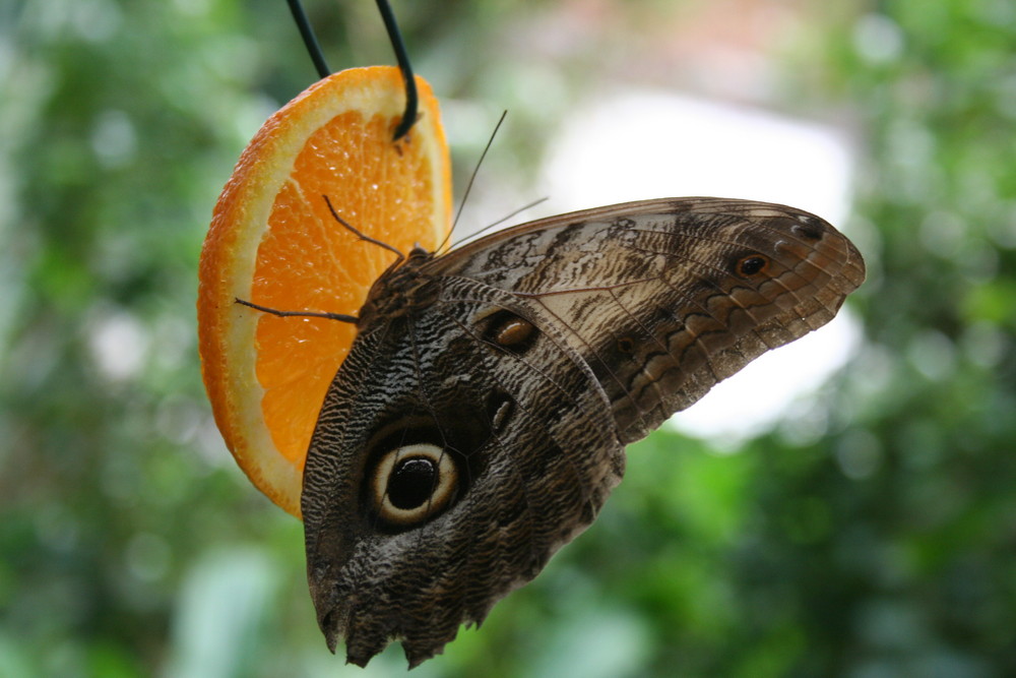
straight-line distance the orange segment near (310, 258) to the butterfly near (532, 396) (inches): 1.7
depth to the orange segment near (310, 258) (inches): 8.5
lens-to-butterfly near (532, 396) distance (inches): 8.5
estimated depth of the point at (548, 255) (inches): 8.6
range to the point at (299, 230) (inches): 8.3
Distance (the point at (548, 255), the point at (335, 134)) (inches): 1.5
